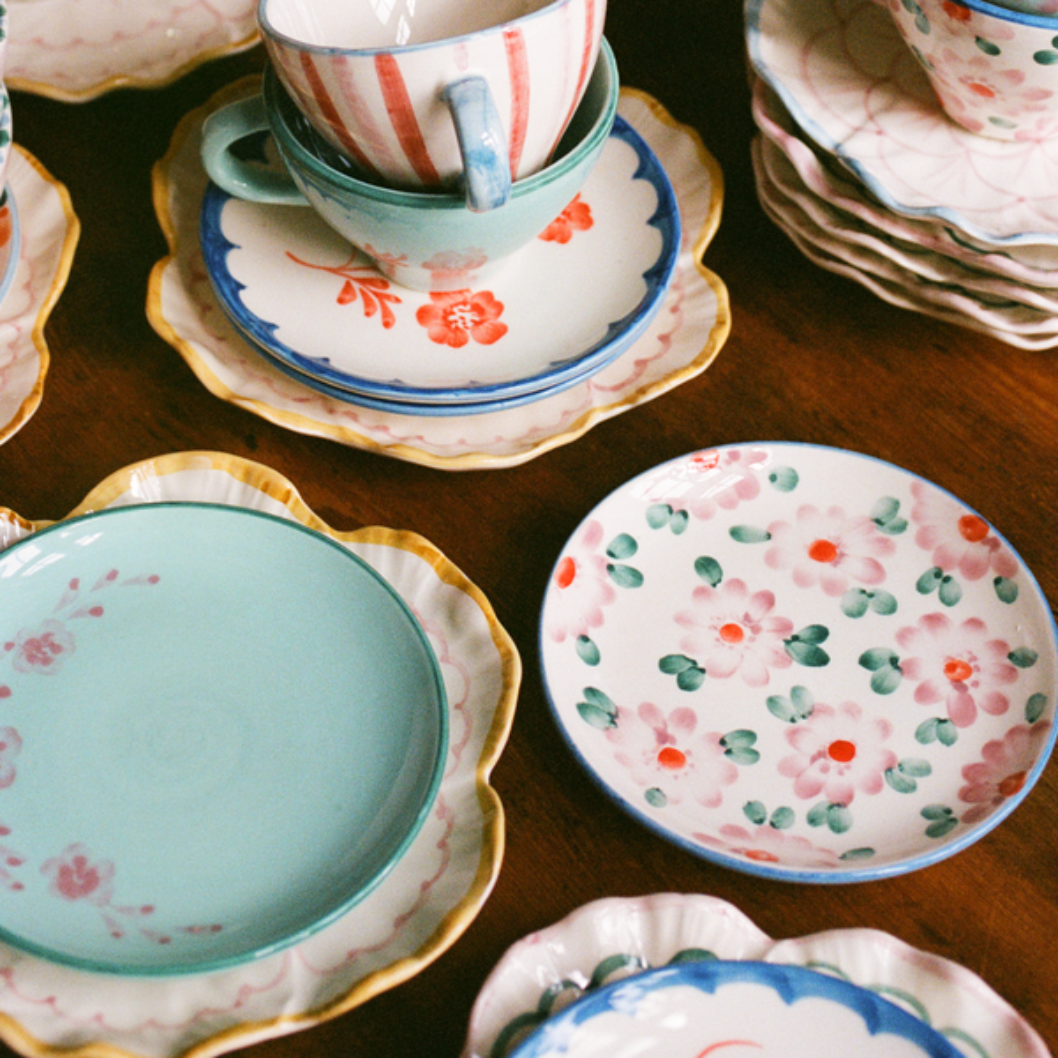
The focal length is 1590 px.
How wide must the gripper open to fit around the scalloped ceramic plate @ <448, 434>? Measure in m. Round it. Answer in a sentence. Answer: The width across the scalloped ceramic plate @ <448, 434> works out to 0.20 metres.
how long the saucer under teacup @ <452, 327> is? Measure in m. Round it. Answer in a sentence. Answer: Measured along its longest side, the saucer under teacup @ <452, 327> is about 0.16 metres.
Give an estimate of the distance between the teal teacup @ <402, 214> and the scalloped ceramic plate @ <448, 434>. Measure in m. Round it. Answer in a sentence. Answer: The distance separating the teal teacup @ <402, 214> and the scalloped ceramic plate @ <448, 434> is roughly 0.08 metres.
